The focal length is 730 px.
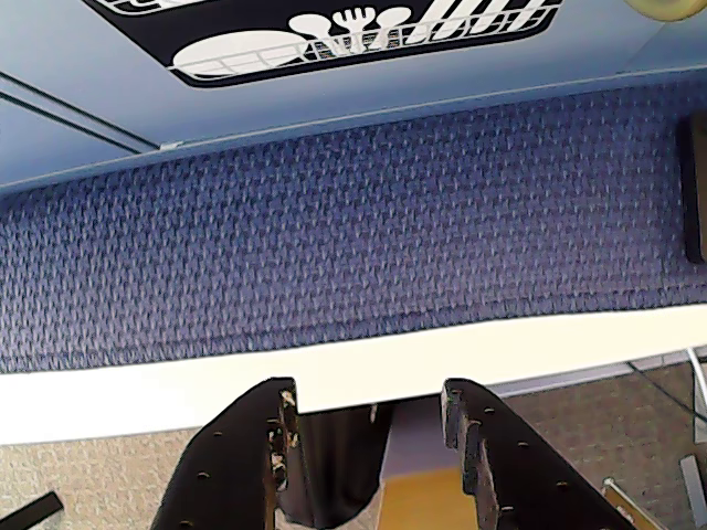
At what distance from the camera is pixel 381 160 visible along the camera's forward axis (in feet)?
1.32

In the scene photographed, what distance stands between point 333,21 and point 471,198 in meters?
0.16

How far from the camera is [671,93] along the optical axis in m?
0.39

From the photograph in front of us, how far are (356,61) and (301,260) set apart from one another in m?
0.13

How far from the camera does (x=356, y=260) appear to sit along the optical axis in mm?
406

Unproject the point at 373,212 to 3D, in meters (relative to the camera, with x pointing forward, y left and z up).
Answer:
(0.403, 0.003, 0.027)

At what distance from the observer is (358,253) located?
406 millimetres

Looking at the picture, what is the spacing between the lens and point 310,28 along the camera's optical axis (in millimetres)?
273

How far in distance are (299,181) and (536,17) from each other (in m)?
0.17

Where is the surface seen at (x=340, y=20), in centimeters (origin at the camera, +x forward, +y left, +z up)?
(27.0, 1.4, 9.1)

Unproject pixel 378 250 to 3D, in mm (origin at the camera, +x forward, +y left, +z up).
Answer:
(405, 0, 6)

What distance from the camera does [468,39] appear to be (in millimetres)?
307

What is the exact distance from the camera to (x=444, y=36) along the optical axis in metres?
0.30

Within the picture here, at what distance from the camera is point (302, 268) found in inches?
16.06

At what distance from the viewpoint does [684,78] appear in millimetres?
393

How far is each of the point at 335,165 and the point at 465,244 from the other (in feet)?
0.28
